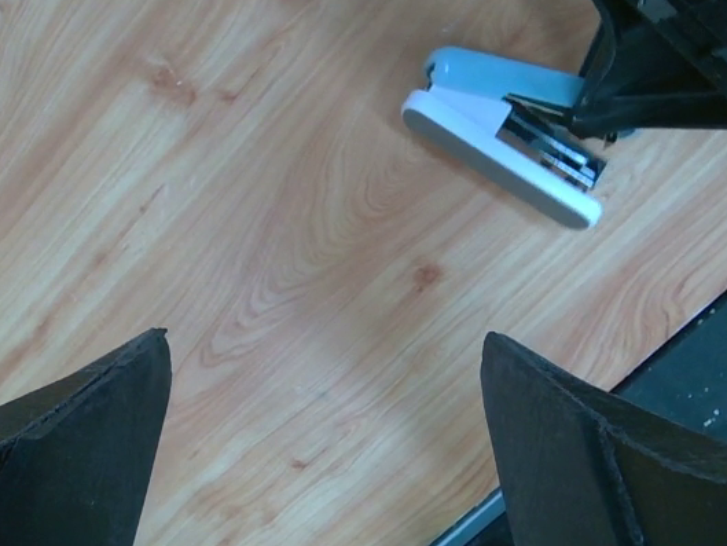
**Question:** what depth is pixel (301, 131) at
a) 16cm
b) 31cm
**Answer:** b

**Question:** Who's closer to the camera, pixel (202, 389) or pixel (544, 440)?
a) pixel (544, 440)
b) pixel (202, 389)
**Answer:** a

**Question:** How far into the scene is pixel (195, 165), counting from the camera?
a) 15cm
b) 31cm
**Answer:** b

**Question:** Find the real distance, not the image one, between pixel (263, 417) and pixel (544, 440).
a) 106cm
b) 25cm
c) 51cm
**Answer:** b

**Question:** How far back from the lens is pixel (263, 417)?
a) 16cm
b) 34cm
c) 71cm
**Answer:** b

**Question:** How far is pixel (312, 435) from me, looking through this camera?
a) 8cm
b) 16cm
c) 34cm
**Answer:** c

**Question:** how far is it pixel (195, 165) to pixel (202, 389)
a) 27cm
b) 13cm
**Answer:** b

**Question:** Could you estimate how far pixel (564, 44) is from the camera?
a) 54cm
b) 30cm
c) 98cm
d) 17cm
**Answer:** b

